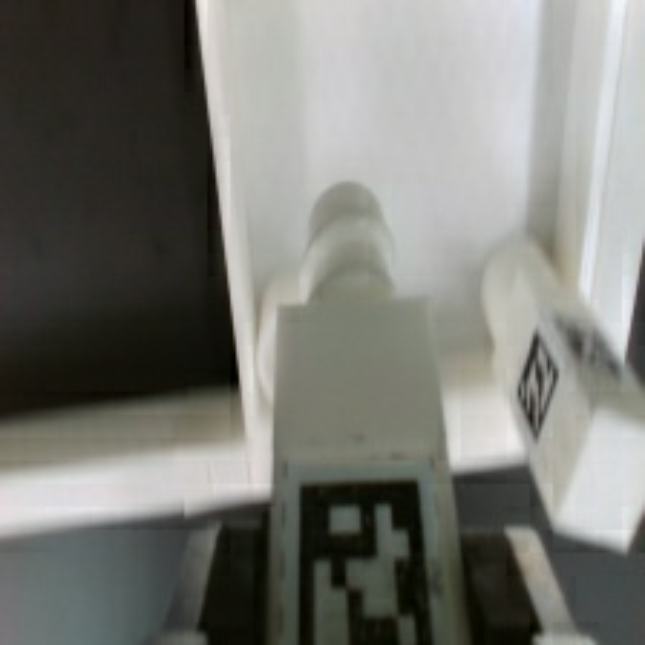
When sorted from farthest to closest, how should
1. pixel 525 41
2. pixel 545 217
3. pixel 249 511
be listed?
pixel 249 511
pixel 545 217
pixel 525 41

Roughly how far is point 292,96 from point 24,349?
164 mm

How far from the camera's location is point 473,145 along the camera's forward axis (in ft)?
0.711

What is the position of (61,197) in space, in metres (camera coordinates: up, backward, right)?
(0.033, -0.221, -0.129)

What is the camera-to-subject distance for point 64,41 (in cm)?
20.1

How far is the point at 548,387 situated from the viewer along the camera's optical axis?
0.176 m

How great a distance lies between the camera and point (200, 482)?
237 millimetres

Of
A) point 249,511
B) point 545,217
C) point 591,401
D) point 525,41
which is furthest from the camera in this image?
point 249,511

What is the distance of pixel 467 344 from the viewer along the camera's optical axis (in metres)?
0.235

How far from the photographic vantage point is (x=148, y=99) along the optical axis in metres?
0.210

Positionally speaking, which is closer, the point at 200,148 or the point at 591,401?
the point at 591,401

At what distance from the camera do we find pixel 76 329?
24.2 cm

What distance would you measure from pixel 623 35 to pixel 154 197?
209 mm

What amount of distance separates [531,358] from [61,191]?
219 mm

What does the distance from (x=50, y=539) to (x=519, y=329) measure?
281mm

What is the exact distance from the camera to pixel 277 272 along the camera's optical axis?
0.760 ft

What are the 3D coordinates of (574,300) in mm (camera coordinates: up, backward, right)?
(4, -195, 106)

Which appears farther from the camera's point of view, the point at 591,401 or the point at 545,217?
the point at 545,217

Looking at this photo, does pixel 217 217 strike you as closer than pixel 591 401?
No

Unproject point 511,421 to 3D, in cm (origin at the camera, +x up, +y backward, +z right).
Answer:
(-3.0, -23.3, 9.4)

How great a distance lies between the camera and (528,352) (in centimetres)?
19.2

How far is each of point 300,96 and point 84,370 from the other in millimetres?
146

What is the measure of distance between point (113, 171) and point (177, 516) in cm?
12.7
